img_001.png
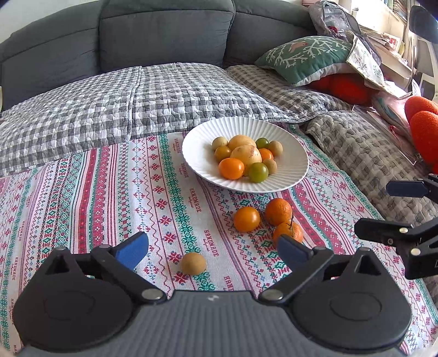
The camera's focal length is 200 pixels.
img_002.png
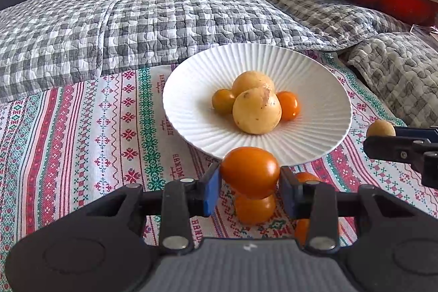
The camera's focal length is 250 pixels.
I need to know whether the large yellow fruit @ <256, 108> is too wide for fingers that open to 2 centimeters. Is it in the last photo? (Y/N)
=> Y
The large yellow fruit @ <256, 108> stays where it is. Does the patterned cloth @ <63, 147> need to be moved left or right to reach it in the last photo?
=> right
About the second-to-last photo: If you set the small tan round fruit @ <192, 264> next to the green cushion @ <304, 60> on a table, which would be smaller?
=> the small tan round fruit
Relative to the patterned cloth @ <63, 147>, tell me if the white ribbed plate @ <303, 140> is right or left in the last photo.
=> right
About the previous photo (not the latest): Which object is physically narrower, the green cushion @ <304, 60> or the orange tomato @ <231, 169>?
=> the orange tomato
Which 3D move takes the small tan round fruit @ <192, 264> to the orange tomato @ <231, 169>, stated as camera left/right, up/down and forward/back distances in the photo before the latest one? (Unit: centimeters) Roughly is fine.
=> right 5 centimeters, then up 11 centimeters, then forward 8 centimeters
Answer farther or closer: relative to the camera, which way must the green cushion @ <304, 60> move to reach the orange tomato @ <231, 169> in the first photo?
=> closer
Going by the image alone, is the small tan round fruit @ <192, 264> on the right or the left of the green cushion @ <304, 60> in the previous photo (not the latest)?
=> left
